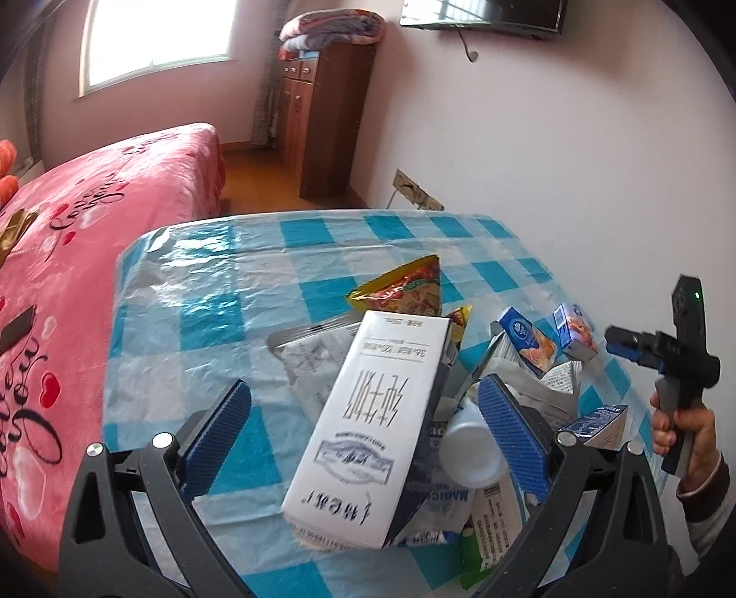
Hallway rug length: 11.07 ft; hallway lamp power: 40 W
camera to the pale wall at x=574, y=161 longer than camera to the yellow-red snack bag at x=405, y=289? (Y/N) -> Y
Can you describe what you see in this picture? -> A pile of cartons and packets sits on a checked tablecloth in a bedroom, with a bed on the left, a cabinet by the window and a hand holding a black device on the right.
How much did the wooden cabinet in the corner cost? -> I can't tell the cabinet's price from a photo.
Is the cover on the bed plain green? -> No, the bed cover is pink with hearts and dark lettering.
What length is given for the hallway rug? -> 11.07 ft
Let me know the depth of the dark wooden cabinet at x=326, y=123. -> The depth is 128.3 cm.
What is the distance between the camera and the blue-and-white checked tablecloth at x=229, y=285? -> It's roughly 23.9 cm from the lens.
From where this photo was taken, how far away is the tall white milk carton at x=368, y=433? -> Depth: 12.2 cm.
